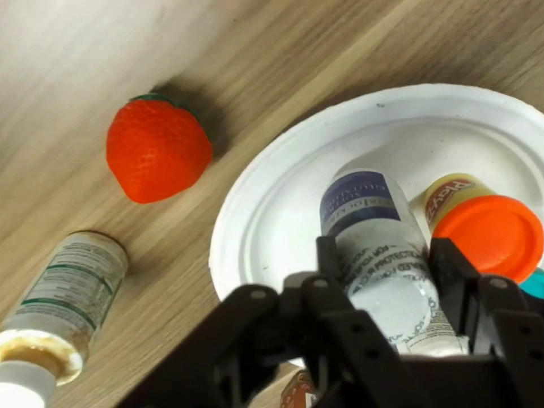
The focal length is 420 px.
Is the green-lined label at column 66, row 288 farther from the camera than the orange-lidded tub at column 488, row 235, or is it the other way around?

It would be the green-lined label.

Is point column 400, row 283 farther from the camera than the purple label at column 361, row 198, or is it the other way around?

It would be the purple label at column 361, row 198.

Is point column 16, row 334 farther from the camera than point column 100, row 325, or is it the other way around?

It would be point column 100, row 325.

Is point column 68, row 161 farther from the camera than point column 117, row 32, or is it the other way around?

It would be point column 68, row 161.

Is point column 56, row 230 farther from the camera than point column 391, row 157, or is it the other way around?

It would be point column 56, row 230.

Find the real distance, not the image one, between the orange-lidded tub at column 488, row 235 and the purple label at column 361, row 198. I need it in m.

Around 0.059 m.

How far from the green-lined label at column 66, row 288 is point column 391, row 157 in m?

Approximately 0.178 m.

